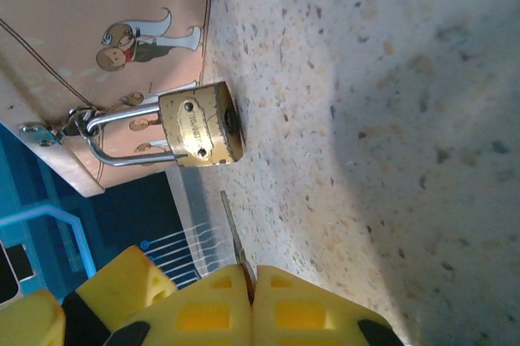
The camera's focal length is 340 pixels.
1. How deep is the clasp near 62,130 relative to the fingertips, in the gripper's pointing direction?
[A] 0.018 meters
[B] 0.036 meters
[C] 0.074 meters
[C] 0.074 meters
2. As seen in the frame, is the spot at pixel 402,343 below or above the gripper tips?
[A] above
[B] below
[B] below
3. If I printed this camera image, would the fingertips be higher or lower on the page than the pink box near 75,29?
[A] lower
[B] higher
[A] lower
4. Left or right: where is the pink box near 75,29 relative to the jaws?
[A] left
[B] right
[A] left
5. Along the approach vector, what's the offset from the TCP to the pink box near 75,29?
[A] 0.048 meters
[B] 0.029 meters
[A] 0.048 meters
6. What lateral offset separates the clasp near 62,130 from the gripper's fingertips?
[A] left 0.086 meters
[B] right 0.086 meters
[A] left 0.086 meters
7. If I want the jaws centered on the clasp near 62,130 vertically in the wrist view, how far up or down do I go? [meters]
Up 0.017 meters.
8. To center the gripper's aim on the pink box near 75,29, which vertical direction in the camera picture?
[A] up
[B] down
[A] up
